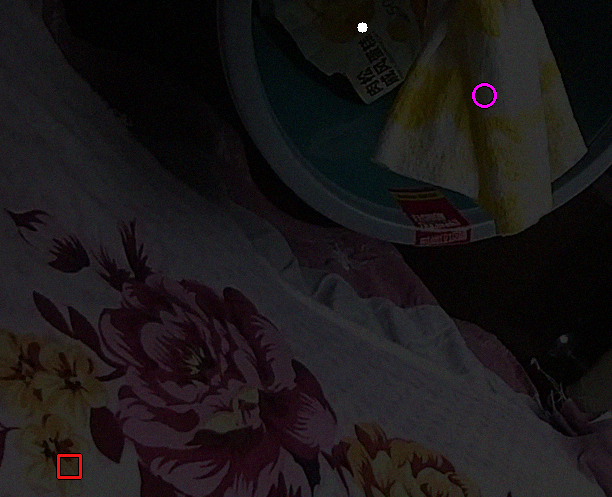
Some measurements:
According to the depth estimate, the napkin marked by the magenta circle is 4.1 inches from the camera.
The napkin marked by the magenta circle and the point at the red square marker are 6.4 inches apart.
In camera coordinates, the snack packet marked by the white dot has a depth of 14.0 inches.
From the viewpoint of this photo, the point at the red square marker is 6.6 inches away.
